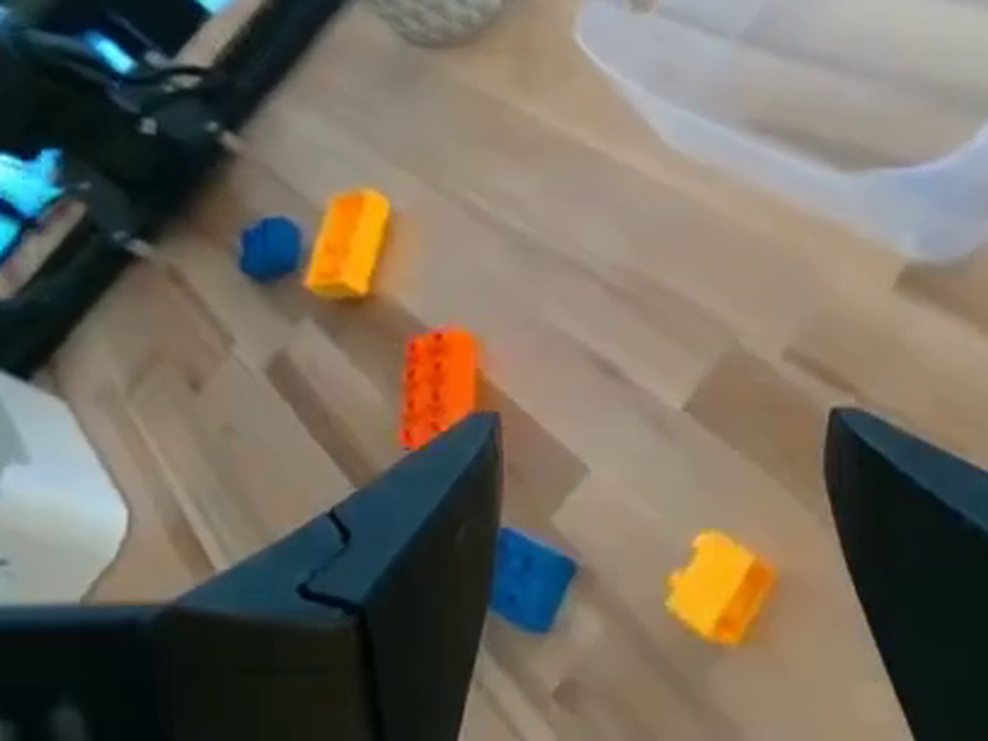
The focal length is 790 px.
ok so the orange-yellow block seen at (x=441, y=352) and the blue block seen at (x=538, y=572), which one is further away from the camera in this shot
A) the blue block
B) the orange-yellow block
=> B) the orange-yellow block
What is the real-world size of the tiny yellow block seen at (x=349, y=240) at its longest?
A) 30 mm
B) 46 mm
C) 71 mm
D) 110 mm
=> C) 71 mm
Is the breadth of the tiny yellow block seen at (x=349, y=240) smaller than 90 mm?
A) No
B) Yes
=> B) Yes
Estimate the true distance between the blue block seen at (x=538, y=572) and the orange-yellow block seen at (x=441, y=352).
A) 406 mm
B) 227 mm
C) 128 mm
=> C) 128 mm
